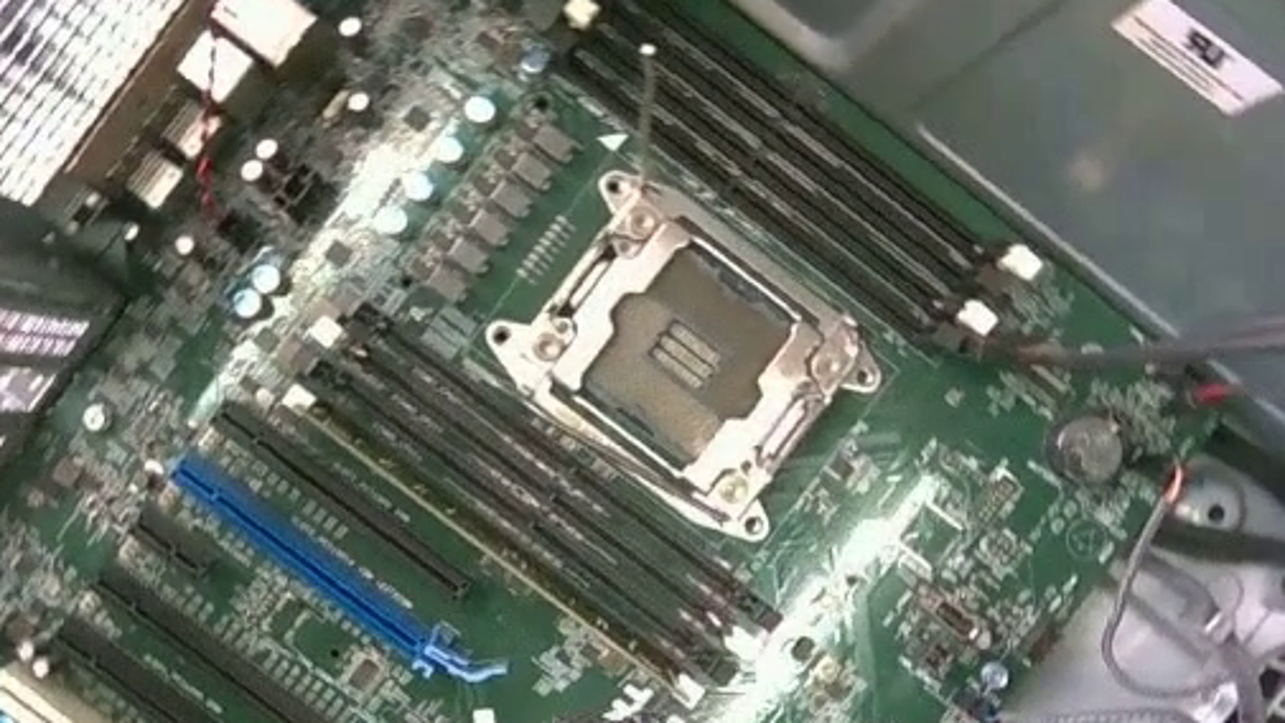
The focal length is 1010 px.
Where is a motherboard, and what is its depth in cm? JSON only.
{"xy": [543, 390], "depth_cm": 29.9}
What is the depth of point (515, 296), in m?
0.299
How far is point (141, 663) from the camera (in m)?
0.301
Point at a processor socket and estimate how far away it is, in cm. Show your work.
Pixel: (680, 352)
Edges: (573, 272), (798, 442)
Apparent size = sqrt((798 - 573)**2 + (442 - 272)**2) = 282 px
True size ~ 8.3 cm
Depth = focal length * true size / apparent size = 1010 * 8.3 / 282 = 29.7 cm
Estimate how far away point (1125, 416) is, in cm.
30.2
